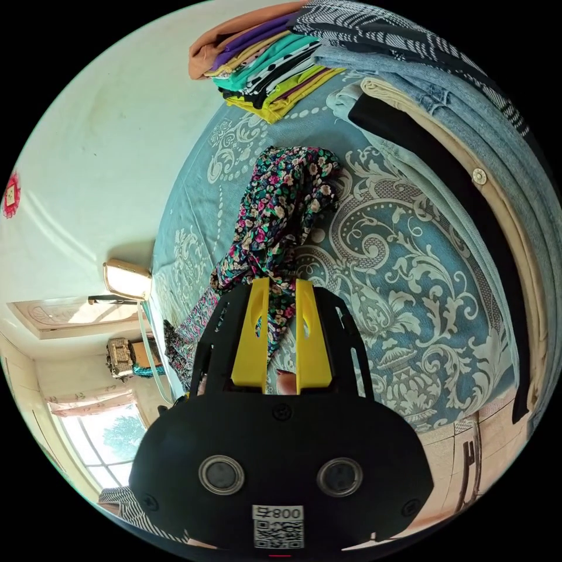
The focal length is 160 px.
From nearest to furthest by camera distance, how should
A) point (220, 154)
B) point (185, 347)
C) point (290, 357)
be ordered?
point (290, 357) → point (220, 154) → point (185, 347)

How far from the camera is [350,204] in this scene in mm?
160

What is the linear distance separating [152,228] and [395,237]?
40.17 inches

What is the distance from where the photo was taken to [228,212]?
0.300 metres

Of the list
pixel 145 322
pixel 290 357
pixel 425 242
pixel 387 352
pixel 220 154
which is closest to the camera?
pixel 425 242

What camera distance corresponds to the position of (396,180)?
0.125 metres

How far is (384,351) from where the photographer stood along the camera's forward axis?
146 millimetres

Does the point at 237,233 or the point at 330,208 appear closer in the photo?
the point at 330,208

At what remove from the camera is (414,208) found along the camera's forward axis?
11.7cm

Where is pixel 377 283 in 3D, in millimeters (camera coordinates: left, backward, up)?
(-95, -150, 3)

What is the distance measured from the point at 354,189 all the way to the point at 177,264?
58.2 centimetres

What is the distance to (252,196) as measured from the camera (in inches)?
8.90

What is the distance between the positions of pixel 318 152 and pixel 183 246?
48.1cm

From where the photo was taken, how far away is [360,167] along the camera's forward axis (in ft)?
0.480

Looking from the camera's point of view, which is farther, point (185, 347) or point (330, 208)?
point (185, 347)

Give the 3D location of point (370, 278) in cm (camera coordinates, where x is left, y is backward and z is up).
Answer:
(-9.0, -15.5, 0.9)

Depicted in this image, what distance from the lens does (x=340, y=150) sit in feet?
0.512

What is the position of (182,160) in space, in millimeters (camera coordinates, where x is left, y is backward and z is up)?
(415, -480, 520)

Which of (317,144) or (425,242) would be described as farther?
(317,144)

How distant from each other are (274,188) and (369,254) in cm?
14.7

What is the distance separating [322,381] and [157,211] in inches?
37.27

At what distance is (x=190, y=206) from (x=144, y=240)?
0.584 metres

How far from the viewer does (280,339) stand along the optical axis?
0.234m
